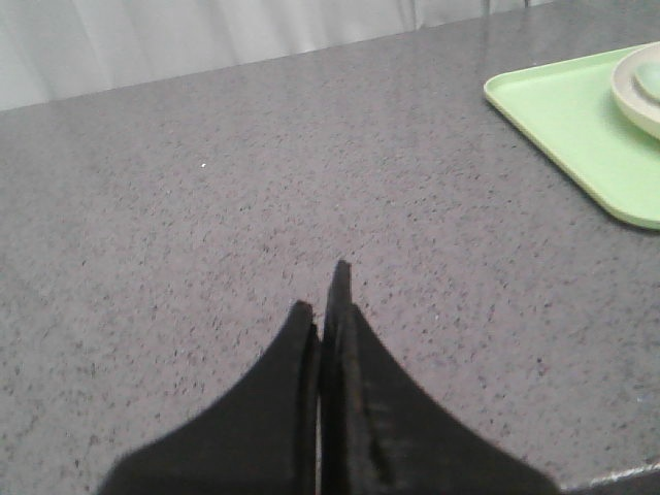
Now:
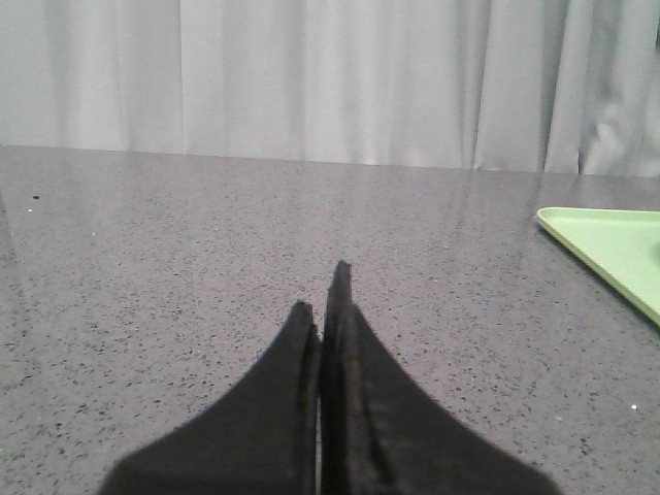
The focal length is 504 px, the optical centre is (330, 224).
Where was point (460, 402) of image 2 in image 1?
[427, 346]
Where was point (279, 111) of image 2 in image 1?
[196, 17]
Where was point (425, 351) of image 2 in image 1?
[390, 295]
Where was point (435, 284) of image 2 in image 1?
[393, 208]
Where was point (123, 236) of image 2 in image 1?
[76, 226]
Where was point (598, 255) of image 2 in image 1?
[547, 126]
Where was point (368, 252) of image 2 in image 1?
[323, 182]
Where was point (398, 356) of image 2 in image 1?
[368, 308]
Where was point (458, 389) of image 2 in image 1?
[424, 331]
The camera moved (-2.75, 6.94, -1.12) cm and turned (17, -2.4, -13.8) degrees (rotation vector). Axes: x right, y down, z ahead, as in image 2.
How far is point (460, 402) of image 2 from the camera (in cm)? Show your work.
Match in image 1: (427, 346)
Lens distortion: small
Corrected for the turn = (427, 346) rotated by (-17, 2.4, 13.8) degrees = (407, 549)
Shift in y = 549 - 402 = 147 px
Pixels from centre = 549 - 224 = 325 px
Depth = (focal length * move down - pixels from centre * move ahead) / shift = (504 * 6.94 - 325 * (-1.12)) / 147 = (3497.76 - (-364)) / 147 = 3861.76 / 147 = 26.3 cm
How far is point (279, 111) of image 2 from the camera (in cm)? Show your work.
Match in image 1: (196, 17)
Lens distortion: small
Corrected for the turn = (196, 17) rotated by (-17, 2.4, 13.8) degrees = (259, 156)
Shift in y = 156 - 111 = 45 px
Pixels from centre = 156 - 224 = -68 px
Depth = (focal length * move down - pixels from centre * move ahead) / shift = (504 * 6.94 - (-68) * (-1.12)) / 45 = (3497.76 - 76.16) / 45 = 3421.6 / 45 = 76.0 cm
